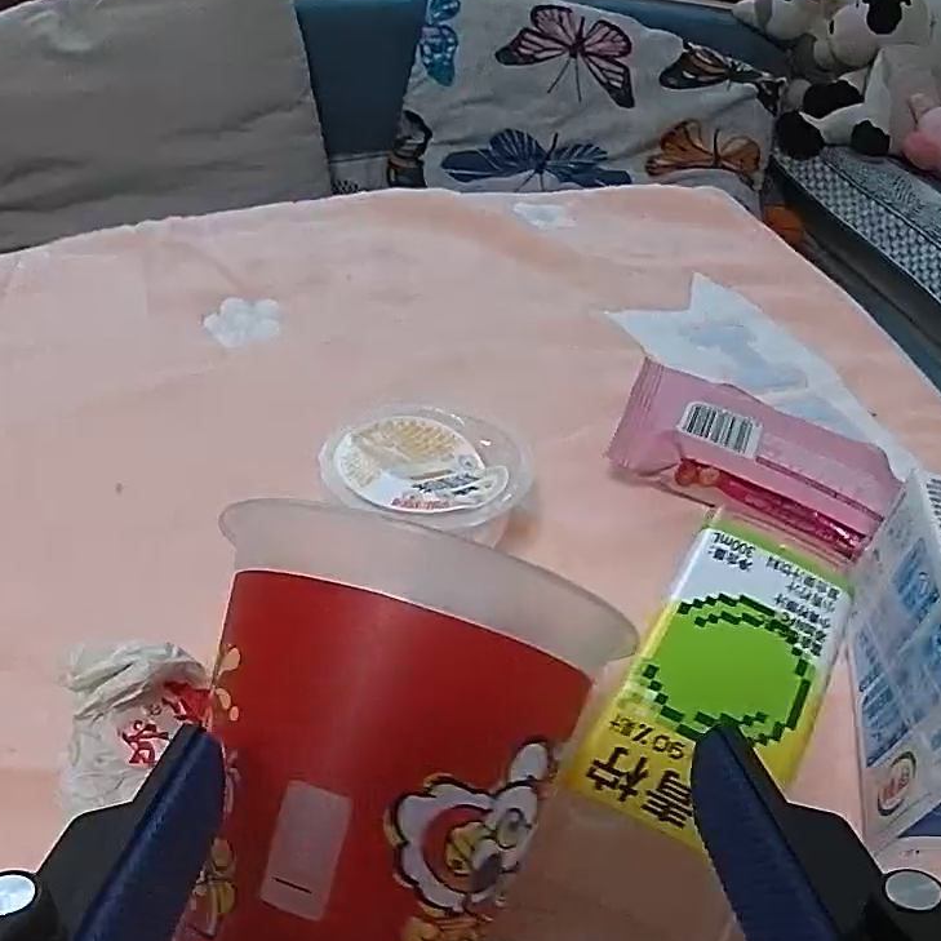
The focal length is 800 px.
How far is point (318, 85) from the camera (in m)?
1.020
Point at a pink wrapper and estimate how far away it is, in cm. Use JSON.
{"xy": [751, 452], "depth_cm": 27.9}
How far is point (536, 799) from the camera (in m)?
0.141
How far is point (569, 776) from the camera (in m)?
0.171
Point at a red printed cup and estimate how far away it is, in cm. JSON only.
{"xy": [377, 816], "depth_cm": 12.3}
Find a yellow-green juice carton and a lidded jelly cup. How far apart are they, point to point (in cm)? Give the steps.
Yellow-green juice carton: pixel (713, 673), depth ≈ 18.9 cm
Lidded jelly cup: pixel (427, 461), depth ≈ 26.1 cm
Offset in the image plane ≈ 9.3 cm
Depth offset = 26.1 − 18.9 = 7.2 cm
Straight-line distance = √(offset in the image plane² + depth offset²) = √(9.3² + 7.2²) = 11.8 cm
